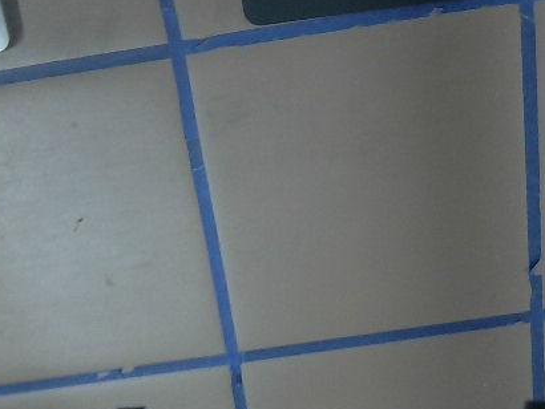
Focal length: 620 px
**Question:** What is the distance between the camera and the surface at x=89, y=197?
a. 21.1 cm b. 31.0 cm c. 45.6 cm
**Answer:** c

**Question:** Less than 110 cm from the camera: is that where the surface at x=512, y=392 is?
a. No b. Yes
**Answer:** b

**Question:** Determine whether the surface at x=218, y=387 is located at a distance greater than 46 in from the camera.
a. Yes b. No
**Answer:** b

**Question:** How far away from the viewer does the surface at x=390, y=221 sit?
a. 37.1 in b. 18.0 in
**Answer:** b

